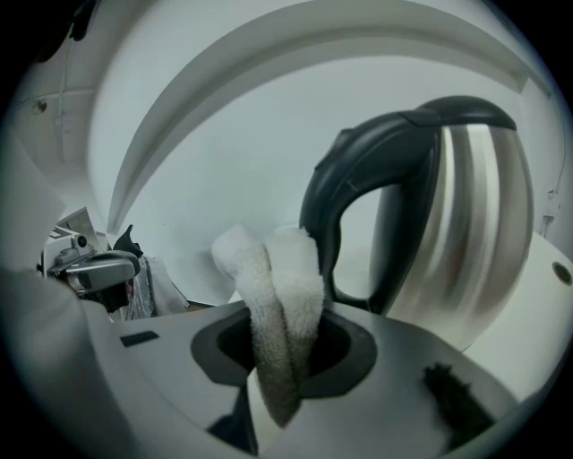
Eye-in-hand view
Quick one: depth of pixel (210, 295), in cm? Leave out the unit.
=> 109.0
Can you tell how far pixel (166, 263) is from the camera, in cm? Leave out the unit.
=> 112.1
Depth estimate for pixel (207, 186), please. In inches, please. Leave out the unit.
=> 22.8
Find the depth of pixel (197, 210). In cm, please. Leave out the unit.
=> 66.4
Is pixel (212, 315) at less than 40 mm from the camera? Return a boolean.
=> False
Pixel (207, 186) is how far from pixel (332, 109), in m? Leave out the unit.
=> 0.605
